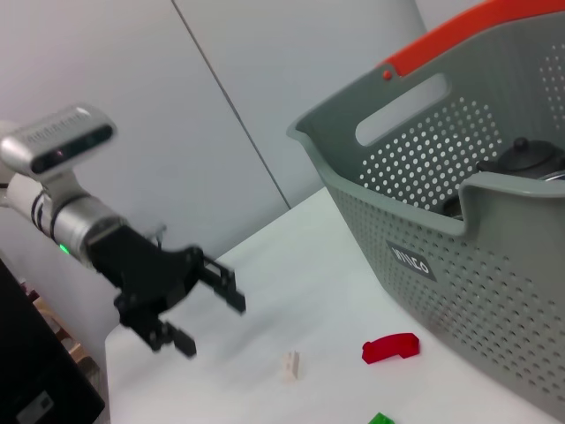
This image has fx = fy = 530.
<question>Please give distance of the surface at (78, 34) from the surface at (39, 109).</question>
<answer>roughly 11.5 cm</answer>
<question>Quick one: depth of the surface at (39, 109)?</question>
<answer>roughly 74.4 cm</answer>
<question>Along the viewing direction, how far away is the surface at (164, 65)?</question>
<answer>roughly 78.6 cm</answer>
<question>Not the pixel distance, the real one: how far is the surface at (376, 215) from the surface at (62, 91)?</question>
<answer>roughly 54.7 cm</answer>
<question>I want to know how far the surface at (62, 91) is from the camera.</question>
<answer>roughly 74.8 cm</answer>
